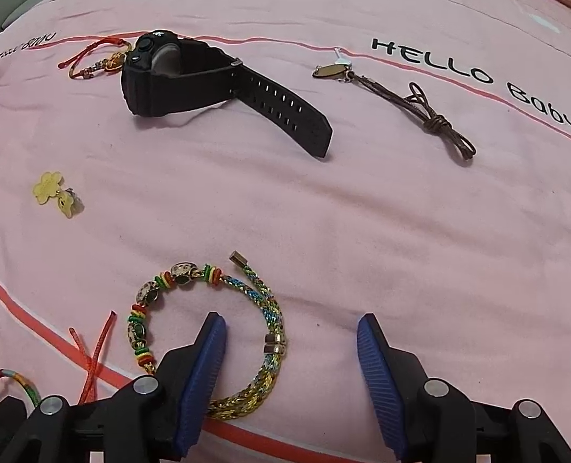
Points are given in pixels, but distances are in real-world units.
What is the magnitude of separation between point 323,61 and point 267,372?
0.660 ft

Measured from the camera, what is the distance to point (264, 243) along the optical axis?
128mm

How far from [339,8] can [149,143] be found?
23.6 centimetres

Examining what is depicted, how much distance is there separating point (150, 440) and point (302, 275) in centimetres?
7.9

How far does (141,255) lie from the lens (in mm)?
127

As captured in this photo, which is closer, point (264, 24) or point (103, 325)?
point (103, 325)

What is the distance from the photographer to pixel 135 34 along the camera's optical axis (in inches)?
10.00

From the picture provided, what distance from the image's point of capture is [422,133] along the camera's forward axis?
0.554ft

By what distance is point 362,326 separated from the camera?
0.11 metres

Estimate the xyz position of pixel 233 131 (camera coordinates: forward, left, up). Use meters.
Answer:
(0.167, 0.027, 0.053)

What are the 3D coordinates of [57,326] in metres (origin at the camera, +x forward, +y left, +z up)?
(0.109, 0.096, -0.038)

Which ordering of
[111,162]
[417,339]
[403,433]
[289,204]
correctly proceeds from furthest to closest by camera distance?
[111,162], [289,204], [417,339], [403,433]

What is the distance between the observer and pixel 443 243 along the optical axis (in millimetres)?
130

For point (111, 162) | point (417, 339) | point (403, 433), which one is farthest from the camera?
point (111, 162)

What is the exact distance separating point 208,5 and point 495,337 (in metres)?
0.38

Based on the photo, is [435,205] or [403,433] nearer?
[403,433]

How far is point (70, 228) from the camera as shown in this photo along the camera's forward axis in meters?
0.14

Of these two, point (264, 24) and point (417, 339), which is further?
point (264, 24)

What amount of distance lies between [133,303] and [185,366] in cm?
4.1

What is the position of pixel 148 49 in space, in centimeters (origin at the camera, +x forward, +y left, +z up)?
(15.5, 7.9, 10.5)

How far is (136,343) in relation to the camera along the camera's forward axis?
0.10 m

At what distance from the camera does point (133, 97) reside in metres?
0.16

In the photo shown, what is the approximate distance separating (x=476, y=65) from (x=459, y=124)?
10.4 centimetres
